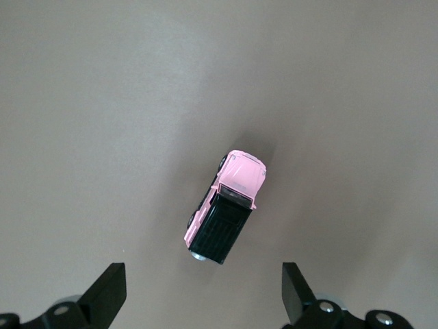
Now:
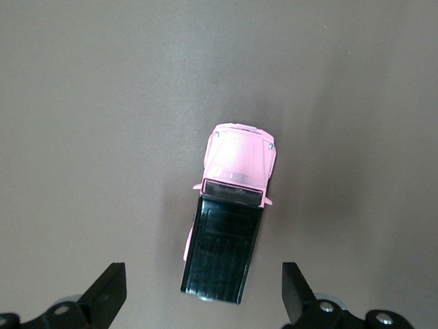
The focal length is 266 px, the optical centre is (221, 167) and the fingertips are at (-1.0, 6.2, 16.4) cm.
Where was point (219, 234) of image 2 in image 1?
[222, 220]
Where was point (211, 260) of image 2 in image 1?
[213, 234]
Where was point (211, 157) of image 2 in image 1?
[226, 171]
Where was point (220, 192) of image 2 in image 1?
[228, 194]
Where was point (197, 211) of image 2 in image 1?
[212, 201]
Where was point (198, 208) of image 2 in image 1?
[213, 200]
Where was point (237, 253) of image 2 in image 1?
[230, 233]
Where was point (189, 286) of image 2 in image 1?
[194, 247]
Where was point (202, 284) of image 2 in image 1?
[203, 248]
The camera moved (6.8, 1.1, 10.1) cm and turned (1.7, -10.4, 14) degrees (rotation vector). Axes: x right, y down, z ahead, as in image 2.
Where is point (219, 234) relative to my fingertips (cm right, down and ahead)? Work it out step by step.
Match in image 1: (222, 220)
Lens distortion: small
Corrected for the turn = (222, 220) rotated by (-1.7, 10.4, -14) degrees = (285, 222)
Disparity in x = 285 − 219 = 66 px
Pixels from centre = 285 − 221 = 64 px
Depth = (focal length × move right − pixels from centre × move ahead) / disparity = (266 × 6.8 − 64 × 10.1) / 66 = (1808.8 − 646.4) / 66 = 1162.4 / 66 = 17.6 cm
Right of the camera = (x − centre x) × depth / focal length = (219 − 221) × 17.6 / 266 = -0.1 cm
Down from the camera = (y − centre y) × depth / focal length = (234 − 167) × 17.6 / 266 = 4.4 cm
From the fingertips = (right, down, depth) − fingertips = (-0.1, 4.4, 17.6) − (-1.0, 6.2, 16.4) = (0.9, -1.8, 1.2) cm
Is that point where the fingertips would close? maybe
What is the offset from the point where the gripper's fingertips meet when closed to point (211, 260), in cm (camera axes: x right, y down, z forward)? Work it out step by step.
Match in image 1: (213, 234)
Lens distortion: small
Corrected for the turn = (213, 234) rotated by (-1.7, 10.4, -14) degrees = (279, 238)
Disparity in x = 279 − 211 = 68 px
Pixels from centre = 279 − 221 = 58 px
Depth = (focal length × move right − pixels from centre × move ahead) / disparity = (266 × 6.8 − 58 × 10.1) / 68 = (1808.8 − 585.8) / 68 = 1223 / 68 = 18.0 cm
Right of the camera = (x − centre x) × depth / focal length = (211 − 221) × 18.0 / 266 = -0.7 cm
Down from the camera = (y − centre y) × depth / focal length = (260 − 167) × 18.0 / 266 = 6.3 cm
From the fingertips = (right, down, depth) − fingertips = (-0.7, 6.3, 18.0) − (-1.0, 6.2, 16.4) = (0.3, 0.1, 1.6) cm
Is that point where the fingertips would close? maybe
